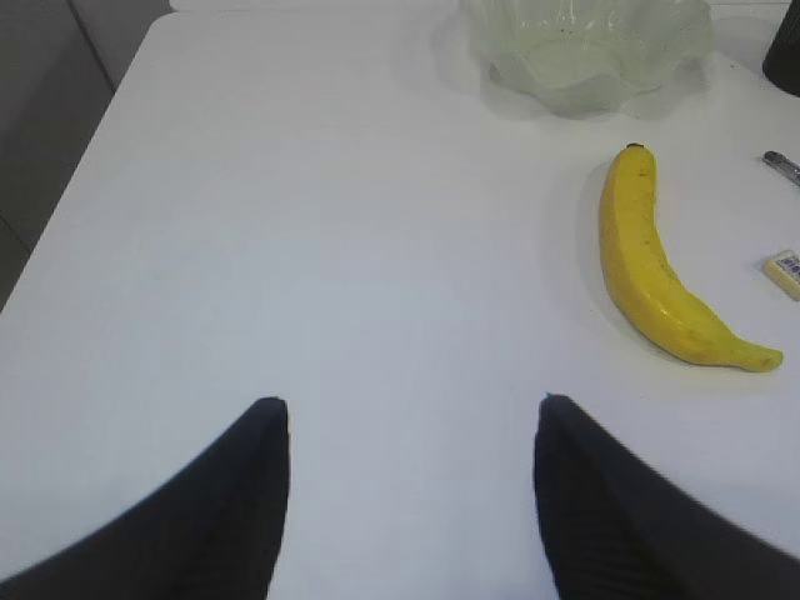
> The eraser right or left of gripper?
Right.
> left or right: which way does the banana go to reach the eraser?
Right.
